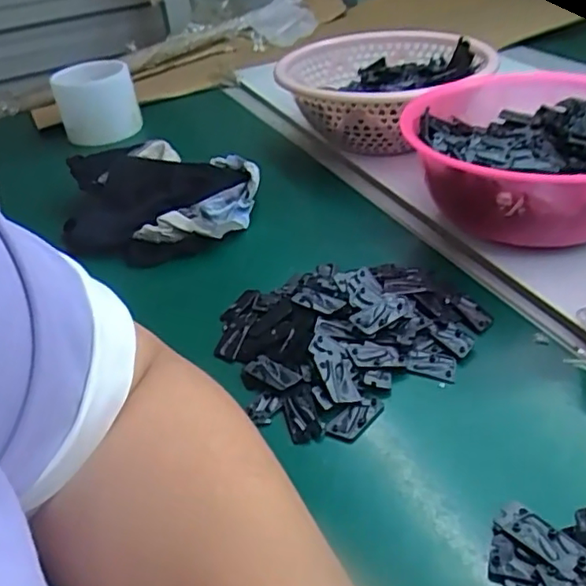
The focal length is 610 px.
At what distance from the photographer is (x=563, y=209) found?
0.38 metres

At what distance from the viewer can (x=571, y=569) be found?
0.25m

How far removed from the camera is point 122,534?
224mm

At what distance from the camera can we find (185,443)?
23.8cm

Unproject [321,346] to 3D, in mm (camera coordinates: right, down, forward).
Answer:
(17, 32, 370)

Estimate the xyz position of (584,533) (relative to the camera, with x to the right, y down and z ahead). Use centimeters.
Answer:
(12.7, 10.5, 26.8)

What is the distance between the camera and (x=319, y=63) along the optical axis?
2.117 ft

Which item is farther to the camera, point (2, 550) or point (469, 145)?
point (469, 145)

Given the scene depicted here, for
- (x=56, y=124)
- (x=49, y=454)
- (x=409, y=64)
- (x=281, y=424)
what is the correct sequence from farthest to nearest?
1. (x=56, y=124)
2. (x=409, y=64)
3. (x=281, y=424)
4. (x=49, y=454)

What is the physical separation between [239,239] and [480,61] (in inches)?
11.01

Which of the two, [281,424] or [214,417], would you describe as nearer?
[214,417]

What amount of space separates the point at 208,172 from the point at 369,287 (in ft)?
0.64

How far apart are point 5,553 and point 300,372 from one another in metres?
0.20

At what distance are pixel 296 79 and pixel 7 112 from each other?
0.45m

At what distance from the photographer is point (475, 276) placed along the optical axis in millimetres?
424

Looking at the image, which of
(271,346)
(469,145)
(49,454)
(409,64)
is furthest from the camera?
(409,64)

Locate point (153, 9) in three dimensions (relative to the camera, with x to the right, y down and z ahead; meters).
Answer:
(-0.217, -0.439, 0.953)

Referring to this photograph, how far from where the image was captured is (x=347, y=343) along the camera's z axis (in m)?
0.37

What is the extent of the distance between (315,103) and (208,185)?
0.12m

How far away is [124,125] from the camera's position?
729mm

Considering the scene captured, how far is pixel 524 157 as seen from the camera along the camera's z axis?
1.305 ft

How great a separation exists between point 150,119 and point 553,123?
0.53 metres
